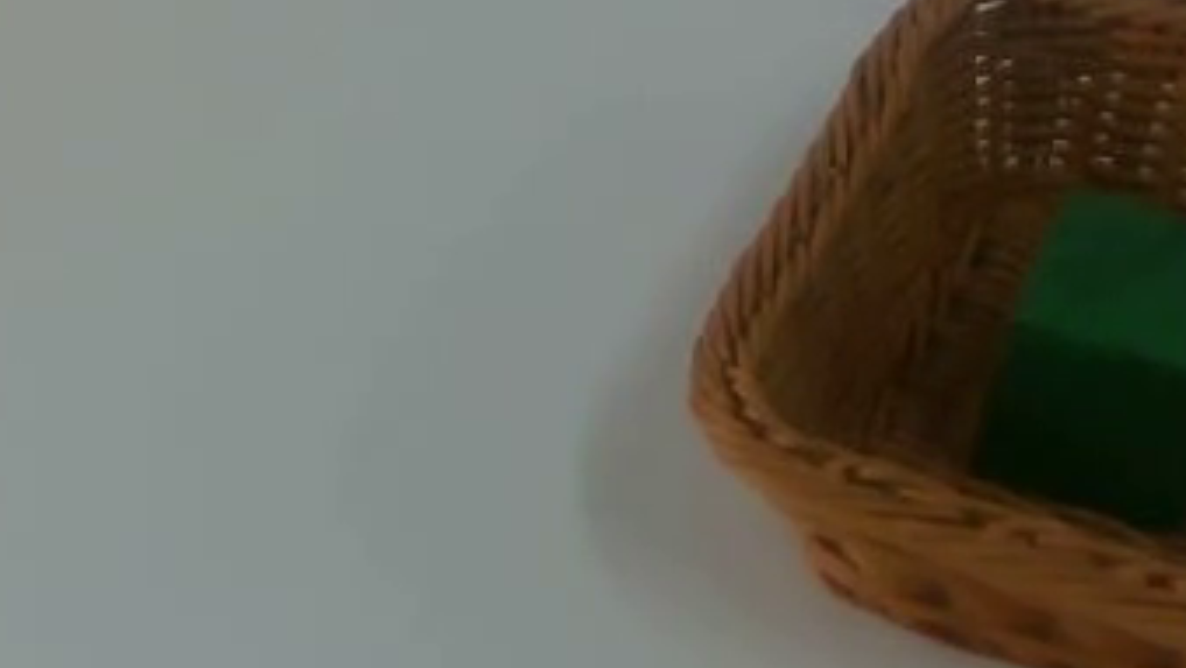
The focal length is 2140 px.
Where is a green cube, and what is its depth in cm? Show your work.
Location: (1138, 320)
Opposite edges: (1077, 506), (1174, 214)
Size in the image = sqrt((1174 - 1077)^2 + (506 - 214)^2) = 308 px
Actual size: about 6.8 cm
Distance = focal length * actual size / size in the image = 2140 * 6.8 / 308 = 47.2 cm
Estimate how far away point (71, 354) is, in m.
0.56
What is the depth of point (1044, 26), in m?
0.54
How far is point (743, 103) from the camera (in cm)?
60.9
